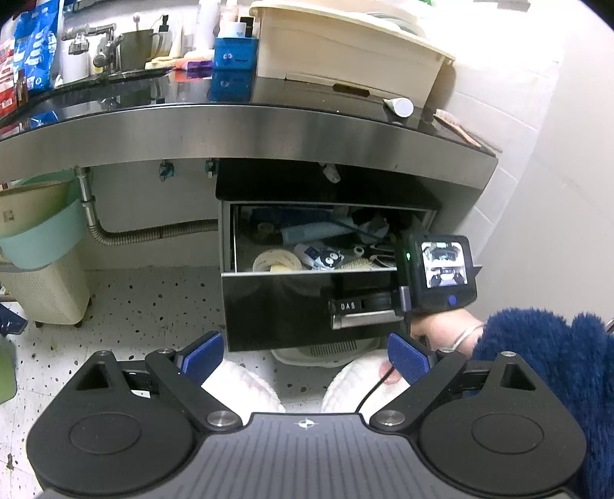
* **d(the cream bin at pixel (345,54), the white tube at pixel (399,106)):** 193mm
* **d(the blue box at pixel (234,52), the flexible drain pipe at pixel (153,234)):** 527mm
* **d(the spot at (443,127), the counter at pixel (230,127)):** 388mm
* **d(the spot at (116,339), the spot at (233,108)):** 879mm
